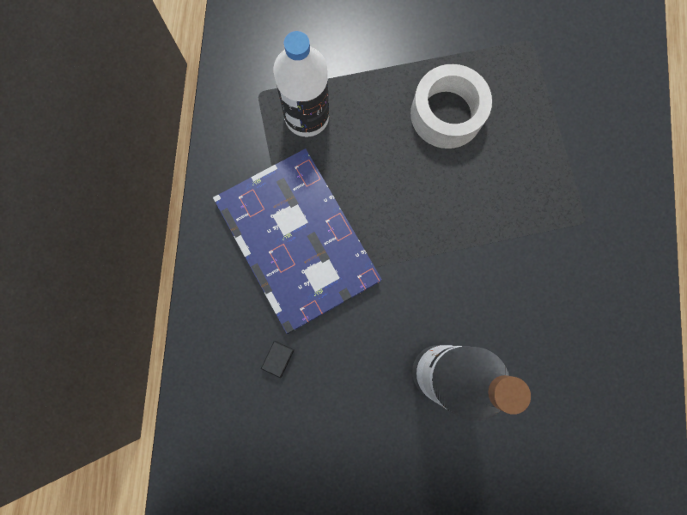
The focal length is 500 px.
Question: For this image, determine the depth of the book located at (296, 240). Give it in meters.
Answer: ~0.710 meters.

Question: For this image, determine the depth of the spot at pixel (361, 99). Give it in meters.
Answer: ~0.771 meters.

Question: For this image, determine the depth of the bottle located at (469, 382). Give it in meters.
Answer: ~0.475 meters.

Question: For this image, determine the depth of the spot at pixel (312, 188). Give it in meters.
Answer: ~0.723 meters.

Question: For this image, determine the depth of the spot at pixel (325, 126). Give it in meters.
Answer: ~0.758 meters.

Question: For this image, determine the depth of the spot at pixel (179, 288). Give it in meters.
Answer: ~0.719 meters.

